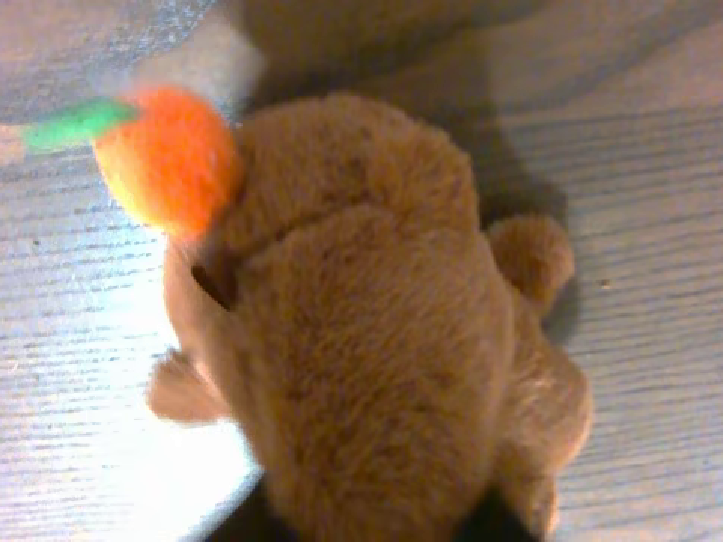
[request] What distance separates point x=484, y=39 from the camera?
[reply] 10.3 centimeters
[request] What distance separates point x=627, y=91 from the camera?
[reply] 10.8 centimeters
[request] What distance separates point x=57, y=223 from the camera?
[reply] 12.5 centimeters
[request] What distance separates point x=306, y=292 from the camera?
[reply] 7.5 centimeters
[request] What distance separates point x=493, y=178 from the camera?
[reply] 11.8 centimeters
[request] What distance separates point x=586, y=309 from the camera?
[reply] 13.7 centimeters
